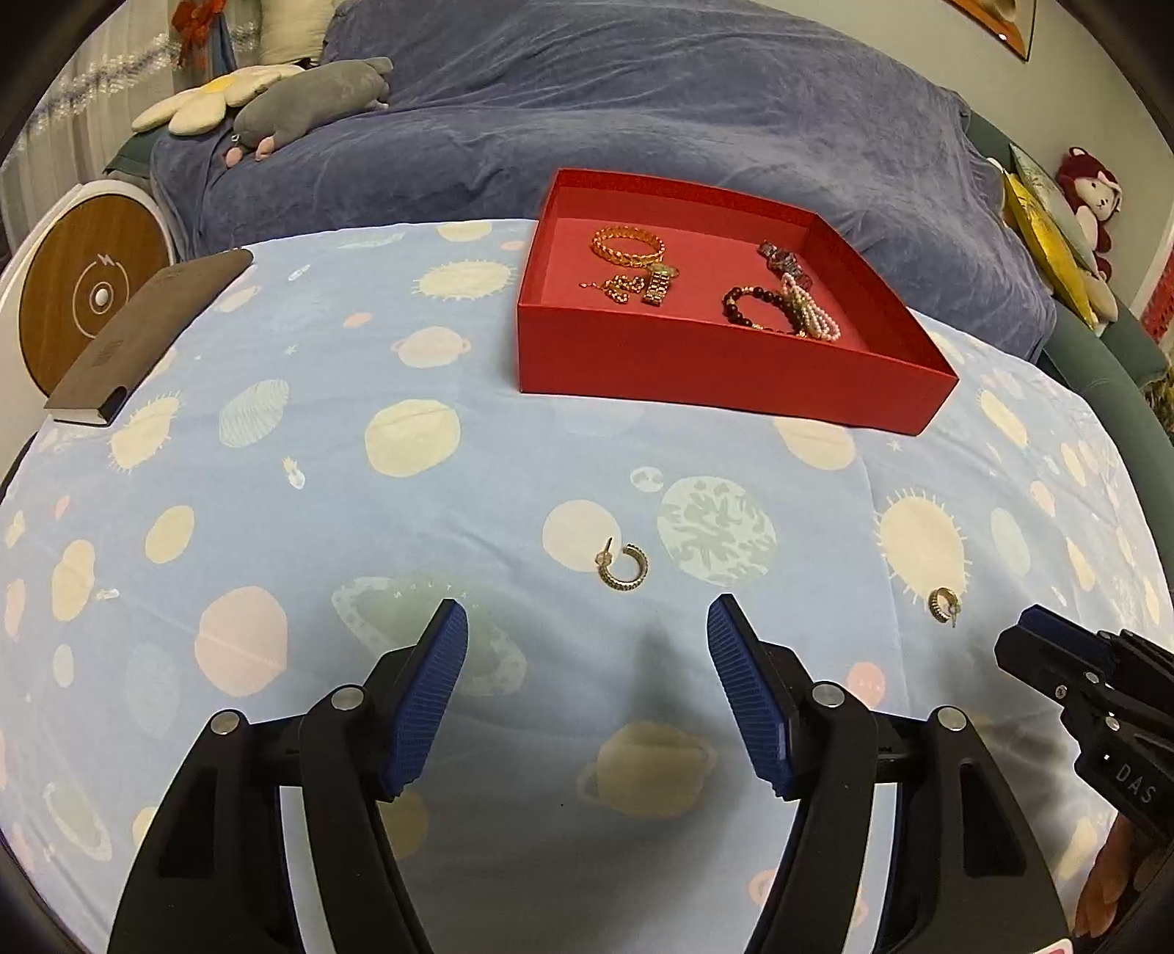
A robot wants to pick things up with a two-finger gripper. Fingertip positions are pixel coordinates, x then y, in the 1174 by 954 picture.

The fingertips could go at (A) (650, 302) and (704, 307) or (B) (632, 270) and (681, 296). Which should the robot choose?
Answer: B

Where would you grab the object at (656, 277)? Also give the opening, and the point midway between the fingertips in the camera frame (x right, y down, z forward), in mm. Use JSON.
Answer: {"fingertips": [[629, 274], [685, 294]], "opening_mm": 41, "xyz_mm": [45, -140, 280]}

